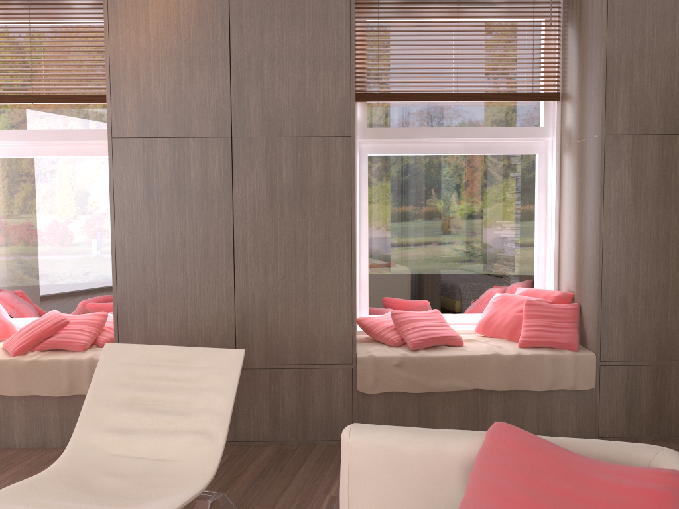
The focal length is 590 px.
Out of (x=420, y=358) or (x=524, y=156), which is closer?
(x=420, y=358)

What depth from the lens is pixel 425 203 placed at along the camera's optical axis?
4.10 m

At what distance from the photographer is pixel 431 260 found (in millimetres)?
4126

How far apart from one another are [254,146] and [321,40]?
70 centimetres

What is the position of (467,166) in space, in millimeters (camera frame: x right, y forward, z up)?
(887, 4087, 615)

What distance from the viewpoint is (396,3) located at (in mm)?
3868

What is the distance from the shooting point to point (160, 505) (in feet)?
6.78

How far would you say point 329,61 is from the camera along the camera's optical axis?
3326 mm

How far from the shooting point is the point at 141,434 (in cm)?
250

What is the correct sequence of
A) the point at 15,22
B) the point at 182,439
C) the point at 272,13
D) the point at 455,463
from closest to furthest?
the point at 455,463, the point at 182,439, the point at 272,13, the point at 15,22

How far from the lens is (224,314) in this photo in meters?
3.41

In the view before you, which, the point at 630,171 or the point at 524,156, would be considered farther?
the point at 524,156

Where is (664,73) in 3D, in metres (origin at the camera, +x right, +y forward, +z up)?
(1.85, 3.35, 1.03)

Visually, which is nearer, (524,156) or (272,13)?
(272,13)

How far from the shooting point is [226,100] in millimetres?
3332

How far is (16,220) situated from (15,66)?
3.40 feet

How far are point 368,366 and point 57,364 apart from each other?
180 centimetres

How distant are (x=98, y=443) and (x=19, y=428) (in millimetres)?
1283

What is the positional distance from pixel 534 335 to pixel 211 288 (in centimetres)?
195

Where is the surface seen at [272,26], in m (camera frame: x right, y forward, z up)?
(-0.38, 3.31, 1.29)

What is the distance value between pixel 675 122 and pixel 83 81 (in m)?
3.72

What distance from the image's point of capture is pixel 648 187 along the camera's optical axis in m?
3.39

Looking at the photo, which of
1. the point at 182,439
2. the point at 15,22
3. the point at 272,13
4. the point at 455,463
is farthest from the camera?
the point at 15,22
